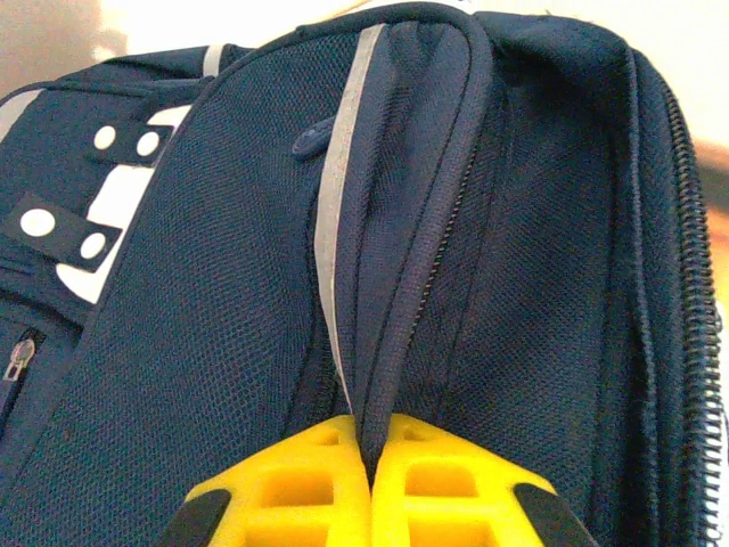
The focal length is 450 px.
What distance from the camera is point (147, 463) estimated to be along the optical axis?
10.9cm

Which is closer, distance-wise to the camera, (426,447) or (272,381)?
(426,447)

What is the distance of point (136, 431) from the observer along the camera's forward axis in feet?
0.369

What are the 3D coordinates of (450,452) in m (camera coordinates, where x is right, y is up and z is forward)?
(0.014, -0.030, 0.074)

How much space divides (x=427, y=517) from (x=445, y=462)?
0.014 meters

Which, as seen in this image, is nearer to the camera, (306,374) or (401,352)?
(401,352)

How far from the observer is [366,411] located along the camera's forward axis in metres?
0.079

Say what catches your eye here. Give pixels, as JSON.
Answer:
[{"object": "student bag", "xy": [227, 285]}]

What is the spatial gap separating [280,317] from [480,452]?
0.061 meters

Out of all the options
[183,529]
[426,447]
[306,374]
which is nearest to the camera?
[183,529]

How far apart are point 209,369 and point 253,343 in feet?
0.043

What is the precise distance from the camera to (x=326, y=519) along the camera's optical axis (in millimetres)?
59

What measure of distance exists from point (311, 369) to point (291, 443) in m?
0.032

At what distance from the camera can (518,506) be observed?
59mm

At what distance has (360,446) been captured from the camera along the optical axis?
0.077 metres

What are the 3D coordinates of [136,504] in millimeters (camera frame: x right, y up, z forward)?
(-55, -55, 106)

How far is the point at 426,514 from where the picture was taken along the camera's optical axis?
59 millimetres

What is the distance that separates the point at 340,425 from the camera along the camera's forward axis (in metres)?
0.085
